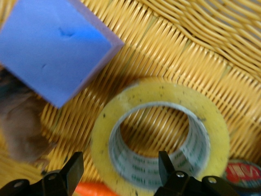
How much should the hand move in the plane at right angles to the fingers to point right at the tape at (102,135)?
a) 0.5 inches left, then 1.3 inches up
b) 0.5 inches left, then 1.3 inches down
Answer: a
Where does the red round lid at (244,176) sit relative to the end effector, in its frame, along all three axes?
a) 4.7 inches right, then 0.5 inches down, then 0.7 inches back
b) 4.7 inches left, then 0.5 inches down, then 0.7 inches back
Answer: a
